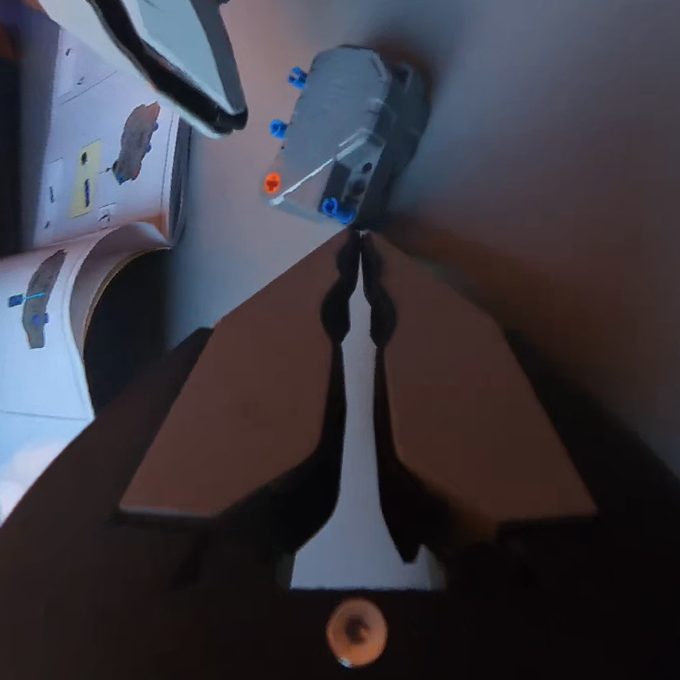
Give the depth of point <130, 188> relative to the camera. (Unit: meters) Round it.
approximately 0.23 metres

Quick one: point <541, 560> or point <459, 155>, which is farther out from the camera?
point <459, 155>

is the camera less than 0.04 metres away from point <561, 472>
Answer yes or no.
no

